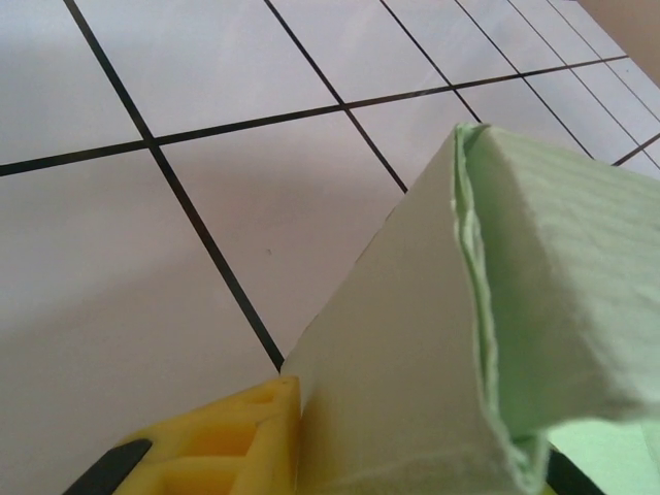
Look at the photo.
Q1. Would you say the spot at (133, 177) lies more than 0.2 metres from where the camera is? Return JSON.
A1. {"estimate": false}

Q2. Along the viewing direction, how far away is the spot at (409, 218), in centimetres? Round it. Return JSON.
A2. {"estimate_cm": 8}

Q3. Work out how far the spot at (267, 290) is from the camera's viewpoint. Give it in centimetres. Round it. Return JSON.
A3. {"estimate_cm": 14}

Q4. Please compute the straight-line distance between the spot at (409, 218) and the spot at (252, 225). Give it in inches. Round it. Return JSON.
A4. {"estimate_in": 3}

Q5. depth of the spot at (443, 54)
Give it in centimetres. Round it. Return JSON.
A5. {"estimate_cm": 28}

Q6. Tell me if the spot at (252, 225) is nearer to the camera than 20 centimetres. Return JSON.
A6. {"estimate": true}

